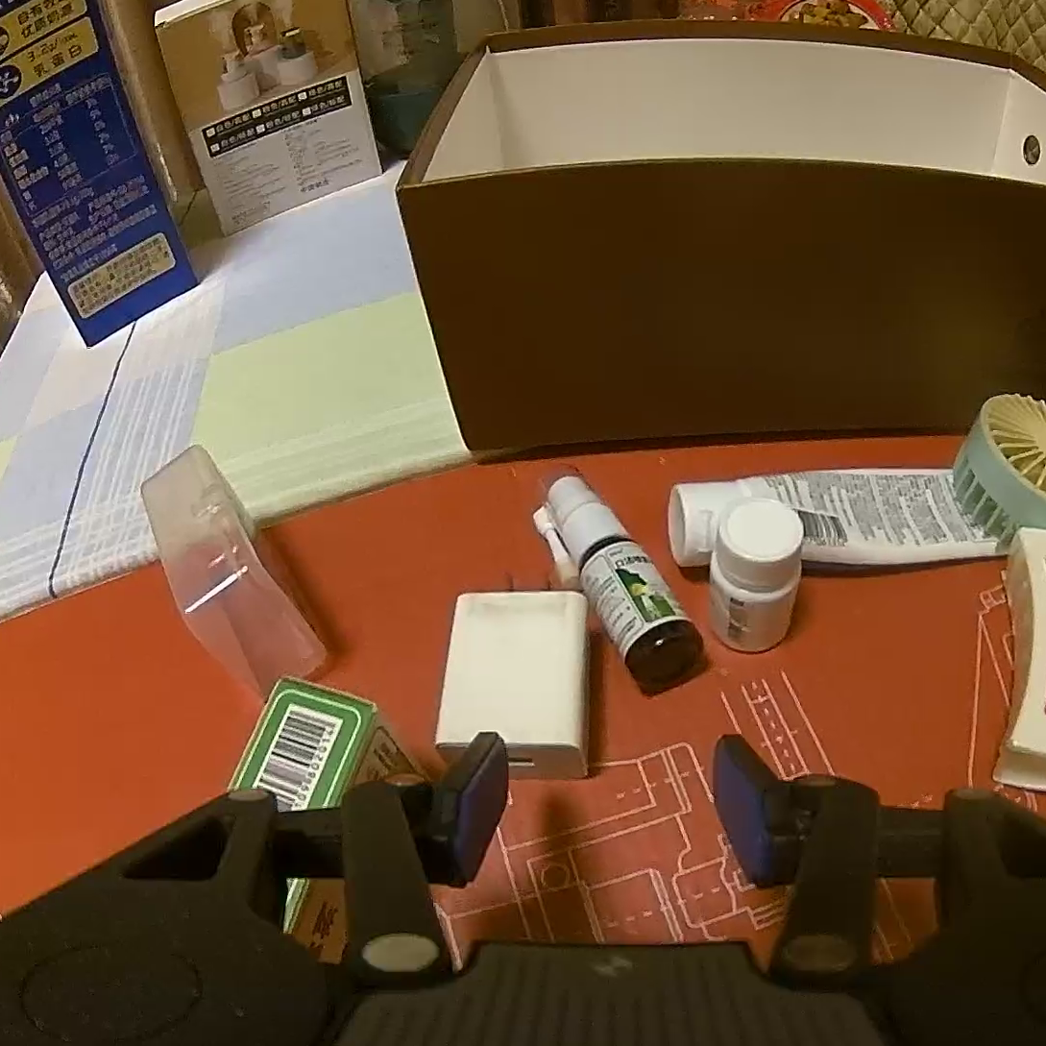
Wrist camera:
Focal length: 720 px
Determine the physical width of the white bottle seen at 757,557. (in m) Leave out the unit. 0.027
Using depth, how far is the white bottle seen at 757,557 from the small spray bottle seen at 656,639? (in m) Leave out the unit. 0.038
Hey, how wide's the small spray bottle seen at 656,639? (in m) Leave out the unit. 0.023
